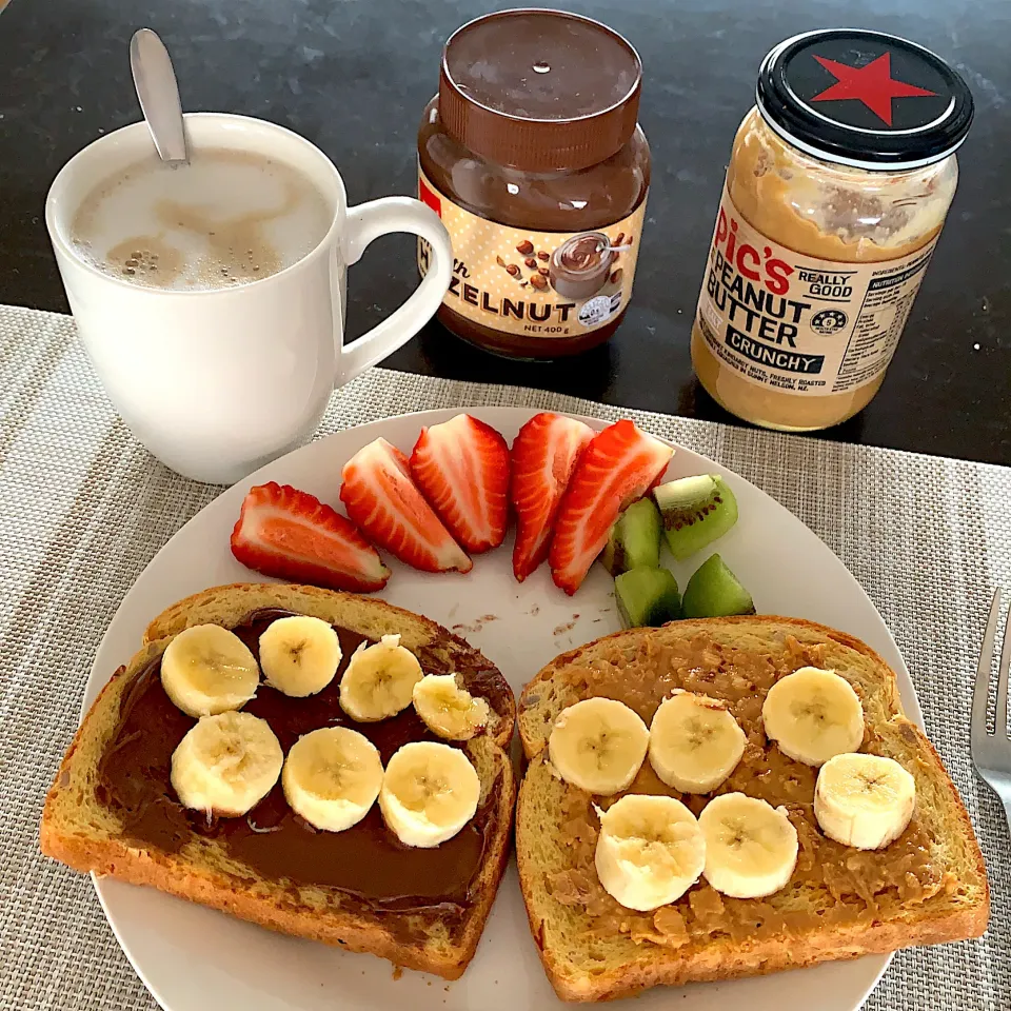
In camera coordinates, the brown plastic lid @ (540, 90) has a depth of 55 cm.
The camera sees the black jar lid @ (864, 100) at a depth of 52 cm.
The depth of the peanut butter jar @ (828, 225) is 54 cm.
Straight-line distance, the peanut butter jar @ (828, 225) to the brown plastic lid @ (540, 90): 10 cm.
